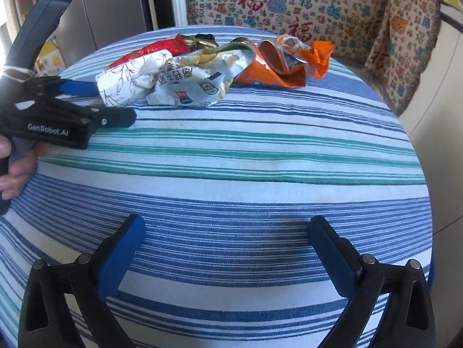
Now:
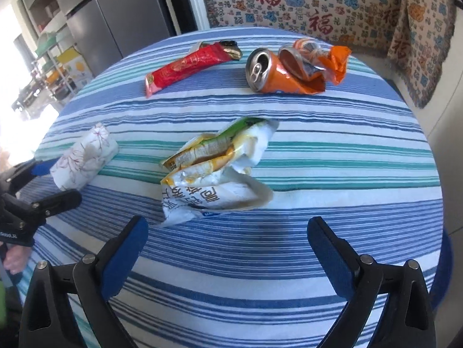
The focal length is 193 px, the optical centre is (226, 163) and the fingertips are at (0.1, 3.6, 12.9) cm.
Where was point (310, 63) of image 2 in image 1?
[291, 55]
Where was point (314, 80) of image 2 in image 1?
[295, 73]
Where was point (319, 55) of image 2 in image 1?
[300, 49]
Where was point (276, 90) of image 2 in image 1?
[254, 81]
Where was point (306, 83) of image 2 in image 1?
[286, 77]
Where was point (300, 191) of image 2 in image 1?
[281, 184]
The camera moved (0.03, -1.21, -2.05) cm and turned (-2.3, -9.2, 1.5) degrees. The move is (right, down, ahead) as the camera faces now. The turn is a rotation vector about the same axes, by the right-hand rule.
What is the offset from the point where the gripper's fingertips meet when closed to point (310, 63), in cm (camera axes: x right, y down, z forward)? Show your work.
Same point in image 1: (291, 55)
Lens distortion: large, but it has little effect on this depth
With the camera's turn undone = (291, 55) rotated by (2.3, 9.2, -1.5) degrees = (327, 34)
Parallax in y = 34 − 63 = -29 px
Pixels from centre = 34 − 163 = -129 px
Depth = (focal length × move down − pixels from centre × move ahead) ÷ parallax = (193 × (-1.21) − (-129) × (-2.05)) ÷ (-29) = (-233.53 − 264.45) ÷ (-29) = -497.98 ÷ (-29) = 17.2 cm
Right of the camera ≈ 9.0 cm
Down from the camera ≈ -10.7 cm
From the fingertips = (right, down, depth) − fingertips = (9.0, -10.7, 17.2) − (0.1, 3.6, 12.9) = (8.9, -14.3, 4.3) cm
Between the fingers? no
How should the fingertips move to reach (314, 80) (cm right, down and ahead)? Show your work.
Same point in image 1: (295, 73)
Lens distortion: large, but it has little effect on this depth
With the camera's turn undone = (295, 73) rotated by (2.3, 9.2, -1.5) degrees = (332, 54)
Parallax in y = 54 − 80 = -26 px
Pixels from centre = 54 − 163 = -109 px
Depth = (focal length × move down − pixels from centre × move ahead) ÷ parallax = (193 × (-1.21) − (-109) × (-2.05)) ÷ (-26) = (-233.53 − 223.45) ÷ (-26) = -456.98 ÷ (-26) = 17.6 cm
Right of the camera ≈ 9.4 cm
Down from the camera ≈ -8.8 cm
From the fingertips = (right, down, depth) − fingertips = (9.4, -8.8, 17.6) − (0.1, 3.6, 12.9) = (9.3, -12.4, 4.7) cm
Between the fingers? no
